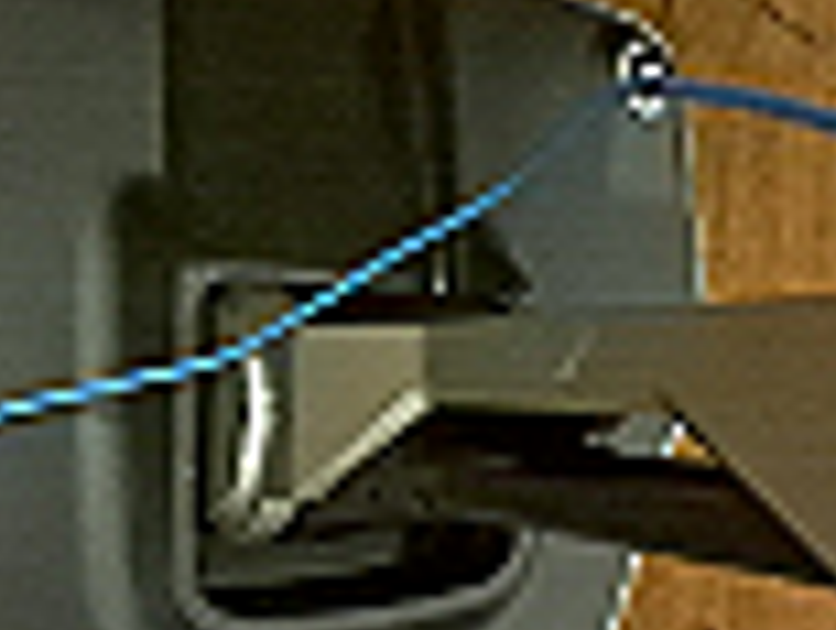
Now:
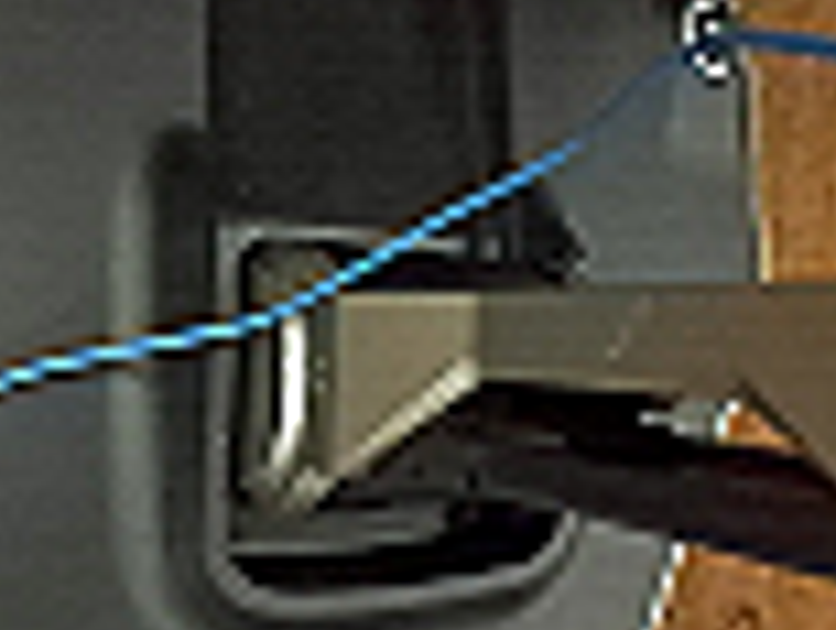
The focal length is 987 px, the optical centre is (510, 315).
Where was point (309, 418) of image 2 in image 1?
[269, 449]
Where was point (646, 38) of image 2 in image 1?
[583, 80]
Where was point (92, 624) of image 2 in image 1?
out of view
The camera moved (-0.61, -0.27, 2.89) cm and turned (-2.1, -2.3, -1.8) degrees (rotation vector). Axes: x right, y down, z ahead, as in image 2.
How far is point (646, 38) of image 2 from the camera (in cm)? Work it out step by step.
In image 1: (583, 80)
Lens distortion: small
Without the rotation = (583, 80) rotated by (2.1, 2.3, 1.8) degrees = (632, 43)
Shift in x = 632 - 646 = -14 px
Pixels from centre = 632 - 510 = 122 px
Depth = (focal length · move right - pixels from centre · move ahead) / shift = (987 · (-0.61) - 122 · 2.89) / (-14) = (-602.07 - 352.58) / (-14) = -954.65 / (-14) = 68.2 cm
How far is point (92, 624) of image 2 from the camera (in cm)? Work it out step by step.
In image 1: out of view, so can't triangulate
Estimated depth ≈ 42.1 cm
